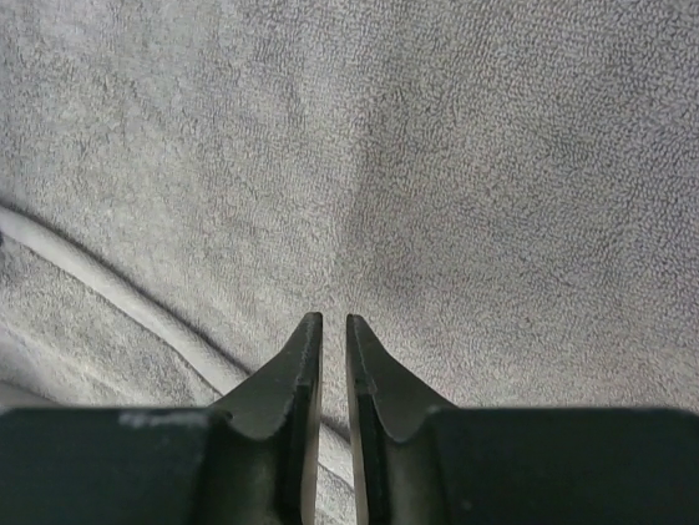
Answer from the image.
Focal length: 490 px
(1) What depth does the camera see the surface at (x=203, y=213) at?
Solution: 0.195 m
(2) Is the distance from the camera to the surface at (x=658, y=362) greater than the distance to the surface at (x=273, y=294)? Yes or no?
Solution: no
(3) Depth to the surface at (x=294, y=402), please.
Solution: 0.083 m
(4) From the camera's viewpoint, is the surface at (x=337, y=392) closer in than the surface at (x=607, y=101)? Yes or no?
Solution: no
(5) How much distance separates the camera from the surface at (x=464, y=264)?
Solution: 0.167 m
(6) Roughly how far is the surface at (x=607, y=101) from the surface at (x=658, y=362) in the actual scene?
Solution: 0.084 m
